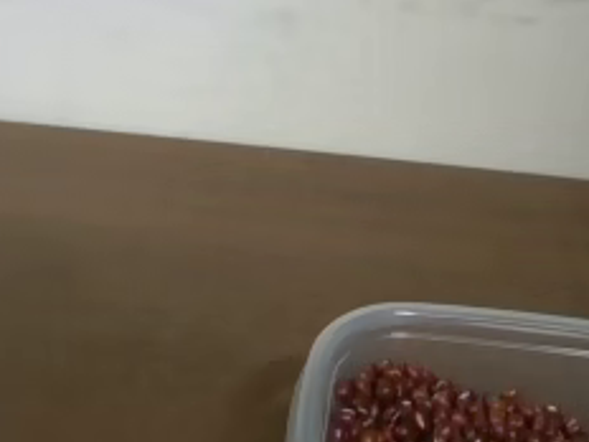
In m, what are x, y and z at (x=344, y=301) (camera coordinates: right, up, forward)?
(0.028, -0.044, 0.454)

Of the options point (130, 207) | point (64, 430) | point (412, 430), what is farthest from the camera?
point (130, 207)

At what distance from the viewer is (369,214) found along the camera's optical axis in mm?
547

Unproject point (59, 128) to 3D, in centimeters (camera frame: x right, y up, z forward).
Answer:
(-17.9, 7.0, 64.6)

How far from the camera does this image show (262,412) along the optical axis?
37.0 cm

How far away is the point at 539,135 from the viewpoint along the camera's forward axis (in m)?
0.602

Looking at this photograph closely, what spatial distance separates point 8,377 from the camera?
385mm

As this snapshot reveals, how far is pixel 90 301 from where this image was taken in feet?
1.448

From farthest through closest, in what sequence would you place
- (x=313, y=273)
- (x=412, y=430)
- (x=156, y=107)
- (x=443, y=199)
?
(x=156, y=107) > (x=443, y=199) > (x=313, y=273) > (x=412, y=430)

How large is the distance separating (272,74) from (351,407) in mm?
368

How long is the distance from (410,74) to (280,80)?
0.310 feet

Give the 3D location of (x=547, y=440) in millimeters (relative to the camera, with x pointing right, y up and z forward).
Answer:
(92, -80, 292)

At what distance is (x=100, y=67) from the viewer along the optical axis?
624 millimetres

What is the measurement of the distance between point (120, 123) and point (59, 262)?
0.196 m

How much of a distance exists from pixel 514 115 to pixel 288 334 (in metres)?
0.275

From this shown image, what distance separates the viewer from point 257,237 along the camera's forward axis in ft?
1.679

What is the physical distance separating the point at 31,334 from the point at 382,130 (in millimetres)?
308

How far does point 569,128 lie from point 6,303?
402 millimetres

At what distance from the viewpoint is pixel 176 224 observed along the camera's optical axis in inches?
20.47

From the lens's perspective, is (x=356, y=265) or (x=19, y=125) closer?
(x=356, y=265)

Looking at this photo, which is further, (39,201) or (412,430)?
(39,201)

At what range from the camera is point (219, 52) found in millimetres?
607

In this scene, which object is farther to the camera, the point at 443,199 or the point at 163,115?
the point at 163,115
